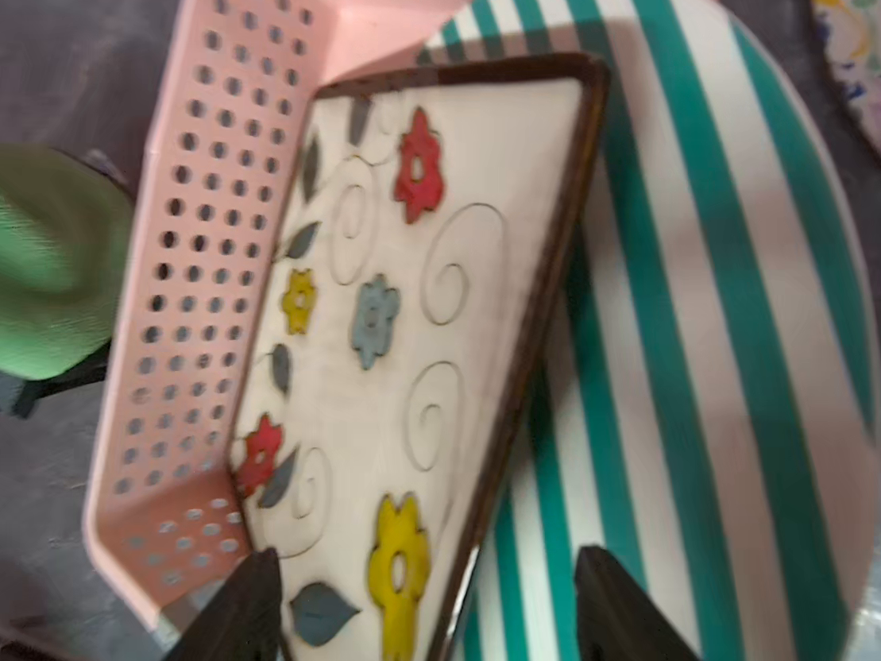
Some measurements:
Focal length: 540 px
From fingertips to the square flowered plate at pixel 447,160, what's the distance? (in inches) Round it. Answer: 5
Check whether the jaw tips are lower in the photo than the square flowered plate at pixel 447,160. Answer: yes
